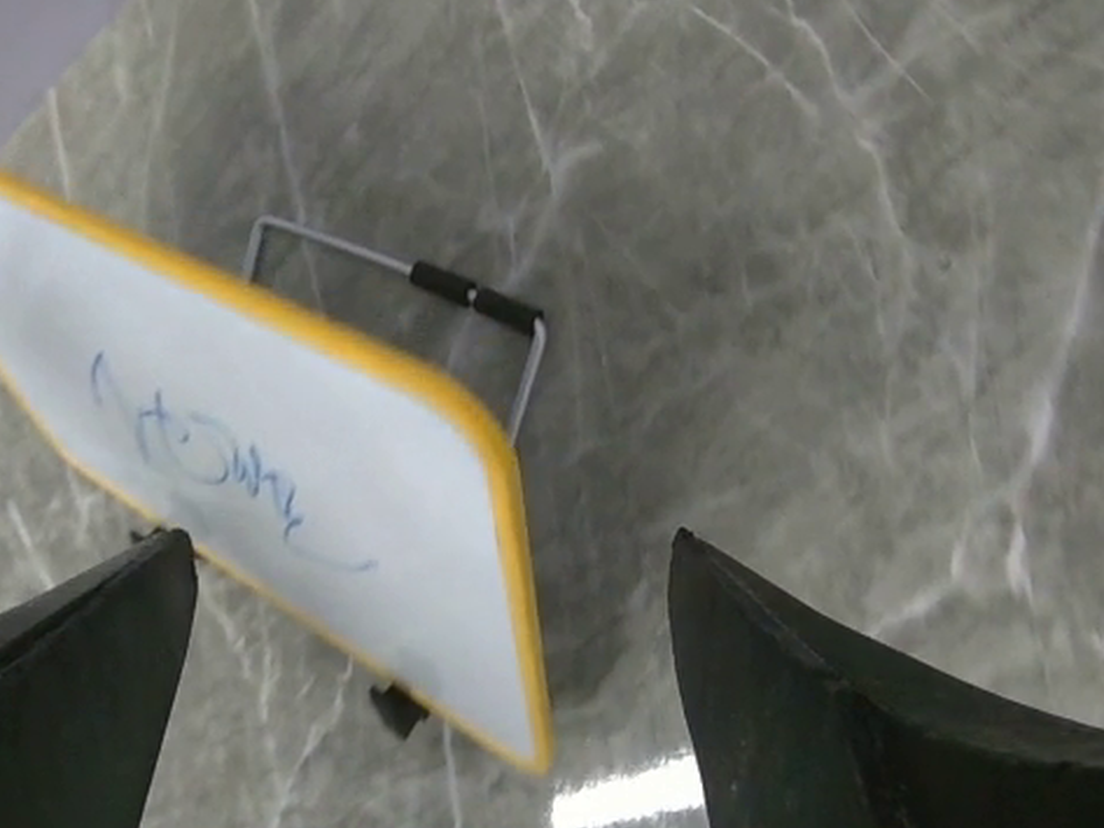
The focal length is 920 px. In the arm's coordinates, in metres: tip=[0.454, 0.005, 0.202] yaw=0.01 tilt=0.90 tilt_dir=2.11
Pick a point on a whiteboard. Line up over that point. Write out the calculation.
Whiteboard: pixel (330, 469)
Going straight down, the gripper lands at: (752, 434)
Offset right in the image ~ -0.078 m
Offset up in the image ~ -0.002 m
Image right, in the arm's axes = (cos(yaw), sin(yaw)) = (cos(0.01), sin(0.01)) = (1.000, 0.010)
Image up, in the arm's axes = (-sin(yaw), cos(yaw)) = (-0.010, 1.000)
Move = offset right * image right + offset up * image up = -0.078 * (1.000, 0.010) + (-0.002) * (-0.010, 1.000) = (-0.078, -0.003) m
New position = tip + move = (0.454, 0.005) + (-0.078, -0.003) = (0.376, 0.002) m
Distance to move = sqrt((-0.078)**2 + (-0.003)**2) = 0.078 m
Lined up already (within 0.02 m)? 0.078 >= 0.02, so no
